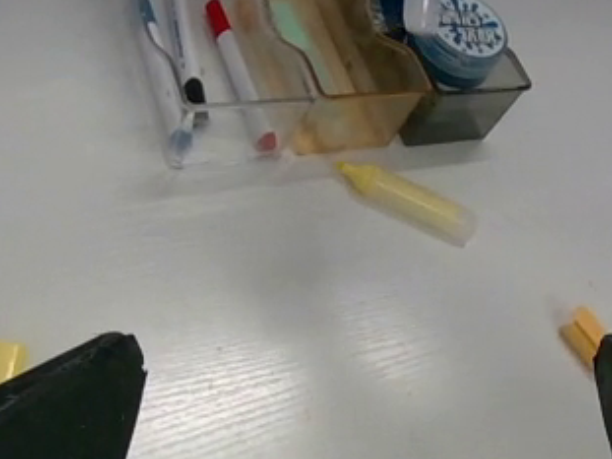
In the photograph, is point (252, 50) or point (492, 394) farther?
point (252, 50)

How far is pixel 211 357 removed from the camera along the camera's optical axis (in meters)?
0.418

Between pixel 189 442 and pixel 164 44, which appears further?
pixel 164 44

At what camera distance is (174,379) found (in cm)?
40.7

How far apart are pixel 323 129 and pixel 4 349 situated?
0.222 m

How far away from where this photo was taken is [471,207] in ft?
1.748

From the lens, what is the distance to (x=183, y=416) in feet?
1.303

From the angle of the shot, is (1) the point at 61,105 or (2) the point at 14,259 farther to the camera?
(1) the point at 61,105

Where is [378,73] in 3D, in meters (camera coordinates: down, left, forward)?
(-0.107, -0.051, 0.535)

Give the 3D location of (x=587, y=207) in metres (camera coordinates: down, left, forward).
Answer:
(-0.017, -0.215, 0.568)

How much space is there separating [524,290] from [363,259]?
0.117m

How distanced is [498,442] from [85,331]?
0.240 meters

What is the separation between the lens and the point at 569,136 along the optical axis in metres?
0.604

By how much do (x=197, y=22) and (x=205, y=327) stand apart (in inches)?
8.89

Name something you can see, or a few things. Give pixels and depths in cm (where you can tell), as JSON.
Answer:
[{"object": "dark bin", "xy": [487, 119], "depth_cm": 54.7}, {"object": "green marker", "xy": [304, 46]}, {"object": "yellow marker", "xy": [404, 199], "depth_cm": 50.6}]

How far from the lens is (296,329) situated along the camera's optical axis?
0.442 metres

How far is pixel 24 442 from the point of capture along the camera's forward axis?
110mm

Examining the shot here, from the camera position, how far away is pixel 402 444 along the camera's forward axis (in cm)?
42.4
